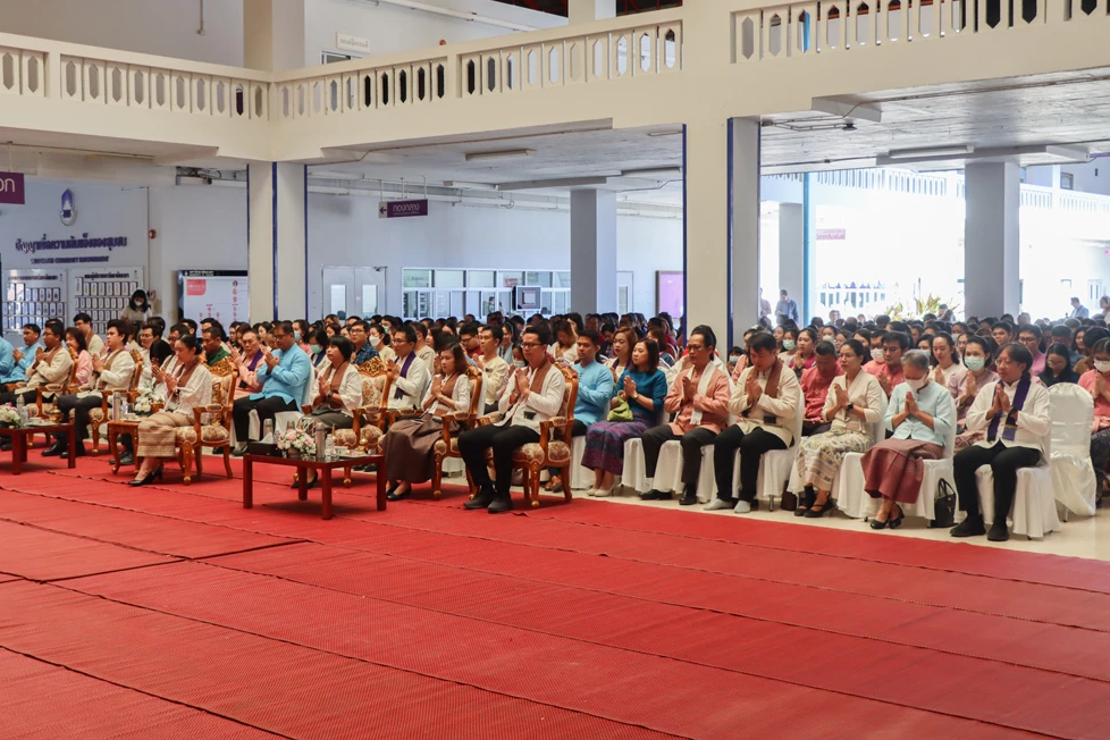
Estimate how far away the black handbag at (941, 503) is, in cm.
812.5
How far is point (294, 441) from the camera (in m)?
8.68
